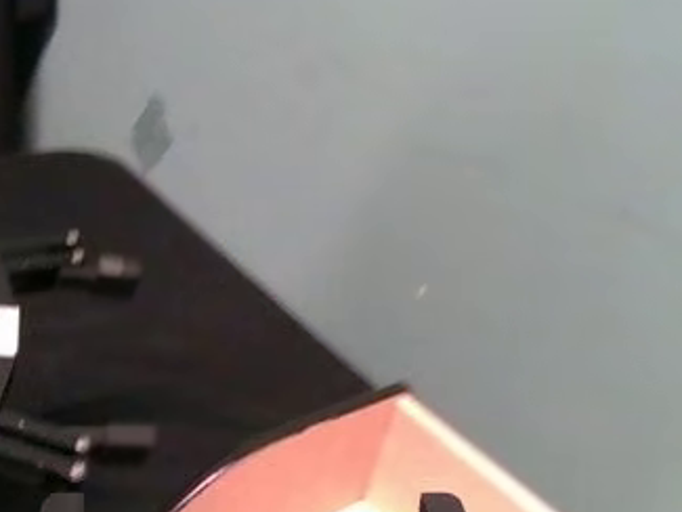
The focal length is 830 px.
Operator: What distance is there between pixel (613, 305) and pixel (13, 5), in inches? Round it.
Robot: 27
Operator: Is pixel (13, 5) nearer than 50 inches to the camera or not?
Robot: Yes
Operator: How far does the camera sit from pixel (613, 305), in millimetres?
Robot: 431
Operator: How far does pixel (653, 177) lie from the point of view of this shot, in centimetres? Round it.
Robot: 41
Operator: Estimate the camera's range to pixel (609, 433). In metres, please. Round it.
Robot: 0.44
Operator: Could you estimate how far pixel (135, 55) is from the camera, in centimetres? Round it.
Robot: 75
